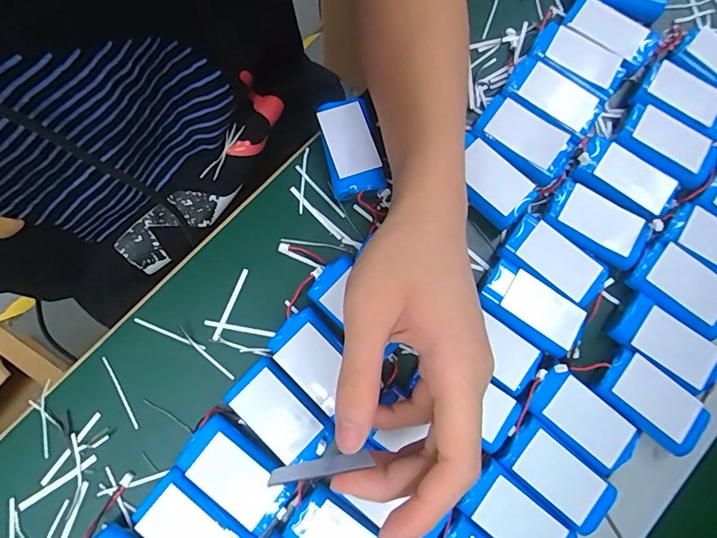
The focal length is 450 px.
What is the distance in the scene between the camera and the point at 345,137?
0.307m

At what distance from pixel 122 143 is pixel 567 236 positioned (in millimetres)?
309

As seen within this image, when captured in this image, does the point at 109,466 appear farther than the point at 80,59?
Yes

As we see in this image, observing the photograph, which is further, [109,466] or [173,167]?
[173,167]

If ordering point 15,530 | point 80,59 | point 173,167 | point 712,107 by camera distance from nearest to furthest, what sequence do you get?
point 80,59 < point 15,530 < point 712,107 < point 173,167

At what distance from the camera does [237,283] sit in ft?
1.006

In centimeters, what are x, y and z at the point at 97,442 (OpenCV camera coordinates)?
(-16.2, 10.8, 28.2)

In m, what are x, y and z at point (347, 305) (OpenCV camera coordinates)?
(-0.005, 0.017, 0.211)

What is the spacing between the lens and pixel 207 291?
1.001 feet

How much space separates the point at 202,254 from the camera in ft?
1.013

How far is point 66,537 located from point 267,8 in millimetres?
381

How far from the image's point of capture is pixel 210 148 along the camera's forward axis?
0.396 metres

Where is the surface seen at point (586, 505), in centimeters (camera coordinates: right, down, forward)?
(13.5, 14.0, 27.0)

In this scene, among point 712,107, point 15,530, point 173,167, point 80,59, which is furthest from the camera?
point 173,167

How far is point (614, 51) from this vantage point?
330mm

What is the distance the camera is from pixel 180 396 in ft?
0.955

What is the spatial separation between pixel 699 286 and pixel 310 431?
273mm

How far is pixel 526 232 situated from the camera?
0.305 meters

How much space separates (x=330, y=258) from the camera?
306mm

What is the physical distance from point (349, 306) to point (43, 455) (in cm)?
22.5

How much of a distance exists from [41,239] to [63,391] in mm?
114

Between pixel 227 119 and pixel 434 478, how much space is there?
0.316m
